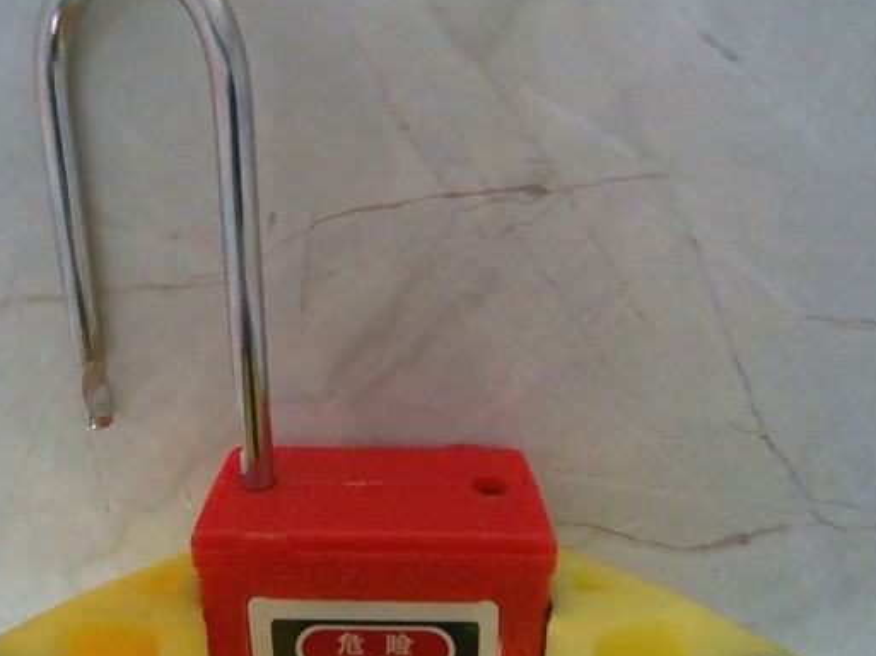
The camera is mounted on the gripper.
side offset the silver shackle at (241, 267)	left 15 millimeters
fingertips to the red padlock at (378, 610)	25 millimeters
